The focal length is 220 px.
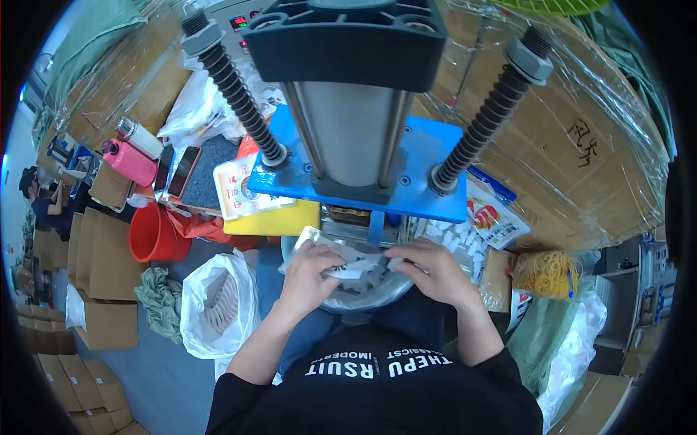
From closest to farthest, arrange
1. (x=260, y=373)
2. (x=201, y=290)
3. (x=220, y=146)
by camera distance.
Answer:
(x=260, y=373)
(x=220, y=146)
(x=201, y=290)

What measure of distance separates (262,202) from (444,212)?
0.352m

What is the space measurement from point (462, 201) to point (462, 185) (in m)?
0.017

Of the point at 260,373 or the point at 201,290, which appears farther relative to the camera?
the point at 201,290

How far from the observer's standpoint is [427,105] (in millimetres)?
299

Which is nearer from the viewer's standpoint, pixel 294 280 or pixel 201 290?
pixel 294 280

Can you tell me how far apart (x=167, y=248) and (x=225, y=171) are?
90.6 cm

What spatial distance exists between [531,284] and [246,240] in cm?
101.4

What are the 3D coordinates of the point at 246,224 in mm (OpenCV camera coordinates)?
(-199, 22, 430)

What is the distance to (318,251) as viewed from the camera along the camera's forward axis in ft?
1.040

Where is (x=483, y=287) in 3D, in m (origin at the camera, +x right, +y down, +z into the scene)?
(0.274, 0.145, 0.356)

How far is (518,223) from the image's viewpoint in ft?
0.947

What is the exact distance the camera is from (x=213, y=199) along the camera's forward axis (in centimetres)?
47.7

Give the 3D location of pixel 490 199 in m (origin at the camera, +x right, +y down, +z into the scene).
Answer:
(0.234, -0.022, 0.298)

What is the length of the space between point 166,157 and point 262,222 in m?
0.458

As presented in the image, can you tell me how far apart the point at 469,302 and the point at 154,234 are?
4.400ft

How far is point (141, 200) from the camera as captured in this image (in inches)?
33.80

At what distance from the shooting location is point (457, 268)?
25.4cm

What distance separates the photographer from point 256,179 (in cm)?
22.8

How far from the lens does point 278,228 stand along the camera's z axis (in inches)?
16.91

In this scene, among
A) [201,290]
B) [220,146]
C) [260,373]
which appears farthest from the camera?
[201,290]

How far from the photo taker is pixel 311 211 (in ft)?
1.411
